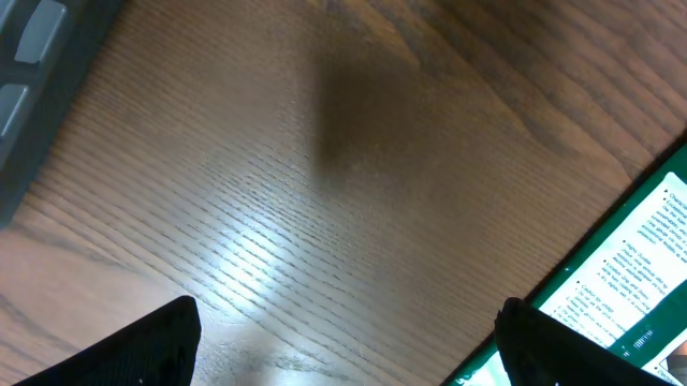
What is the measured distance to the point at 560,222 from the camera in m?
0.208

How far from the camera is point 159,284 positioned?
8.22 inches

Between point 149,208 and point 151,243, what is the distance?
0.021 meters

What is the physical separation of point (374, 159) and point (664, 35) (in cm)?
17.5

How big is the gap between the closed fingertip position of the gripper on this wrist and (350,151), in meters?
0.118

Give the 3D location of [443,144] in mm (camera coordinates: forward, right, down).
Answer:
(199, 56, -28)

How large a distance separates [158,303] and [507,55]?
25.0 centimetres

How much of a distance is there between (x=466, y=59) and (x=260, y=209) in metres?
0.144

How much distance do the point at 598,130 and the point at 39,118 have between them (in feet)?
0.964

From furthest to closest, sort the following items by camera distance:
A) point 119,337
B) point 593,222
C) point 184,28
point 593,222, point 184,28, point 119,337

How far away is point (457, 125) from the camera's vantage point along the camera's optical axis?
198 mm

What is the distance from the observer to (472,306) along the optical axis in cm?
21.5

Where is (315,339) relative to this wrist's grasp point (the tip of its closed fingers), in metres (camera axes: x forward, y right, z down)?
(0.121, -0.018, 0.057)

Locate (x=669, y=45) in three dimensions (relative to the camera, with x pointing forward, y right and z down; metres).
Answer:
(0.192, 0.180, -0.083)

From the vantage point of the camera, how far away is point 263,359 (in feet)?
0.714

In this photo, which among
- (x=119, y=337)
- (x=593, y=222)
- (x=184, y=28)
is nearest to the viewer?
(x=119, y=337)

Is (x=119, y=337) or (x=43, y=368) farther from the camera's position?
(x=43, y=368)

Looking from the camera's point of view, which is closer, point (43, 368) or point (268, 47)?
point (268, 47)

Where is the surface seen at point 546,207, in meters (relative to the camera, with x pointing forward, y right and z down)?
(0.206, 0.120, 0.008)

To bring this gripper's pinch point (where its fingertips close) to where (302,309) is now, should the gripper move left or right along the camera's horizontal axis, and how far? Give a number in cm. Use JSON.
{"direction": "left", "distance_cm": 2.6}

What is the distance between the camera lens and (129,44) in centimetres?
18.7

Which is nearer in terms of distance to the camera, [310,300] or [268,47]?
[268,47]

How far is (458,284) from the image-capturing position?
212 millimetres

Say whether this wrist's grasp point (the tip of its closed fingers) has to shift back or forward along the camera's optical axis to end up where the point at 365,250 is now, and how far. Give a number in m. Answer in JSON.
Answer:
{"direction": "forward", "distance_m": 0.113}

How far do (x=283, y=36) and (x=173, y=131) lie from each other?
81 mm

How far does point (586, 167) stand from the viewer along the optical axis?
20.3 cm

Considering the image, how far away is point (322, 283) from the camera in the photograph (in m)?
0.210
